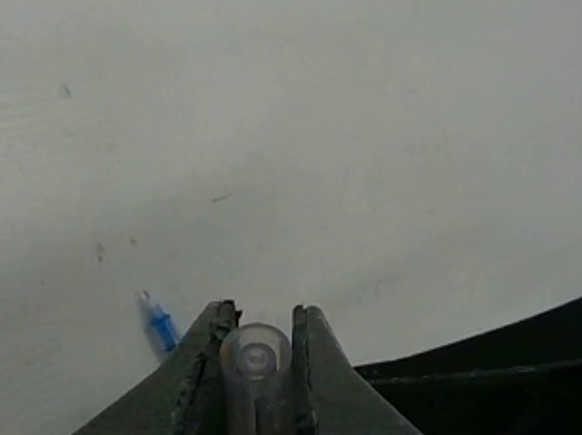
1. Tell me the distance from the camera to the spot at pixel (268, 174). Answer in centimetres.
~35.7 cm
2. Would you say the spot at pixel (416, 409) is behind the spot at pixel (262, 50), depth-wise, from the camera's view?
no
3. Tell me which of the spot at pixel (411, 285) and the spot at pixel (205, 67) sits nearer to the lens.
the spot at pixel (205, 67)
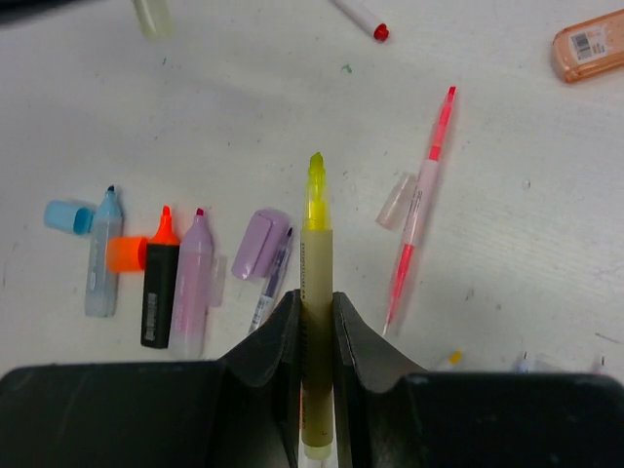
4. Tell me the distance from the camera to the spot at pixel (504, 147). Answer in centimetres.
~20.5 cm
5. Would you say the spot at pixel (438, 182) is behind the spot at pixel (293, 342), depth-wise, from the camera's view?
yes
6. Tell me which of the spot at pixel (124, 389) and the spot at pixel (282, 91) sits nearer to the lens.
the spot at pixel (124, 389)
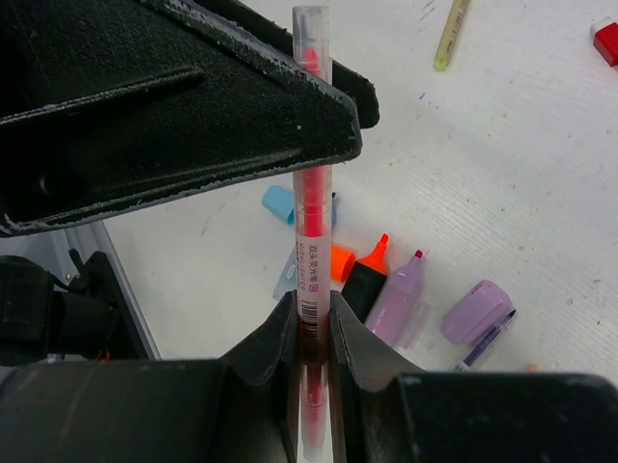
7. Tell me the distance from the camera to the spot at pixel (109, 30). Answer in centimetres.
~7.5 cm
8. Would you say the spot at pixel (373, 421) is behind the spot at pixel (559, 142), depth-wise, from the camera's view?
no
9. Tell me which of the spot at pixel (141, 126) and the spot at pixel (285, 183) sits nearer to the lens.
the spot at pixel (141, 126)
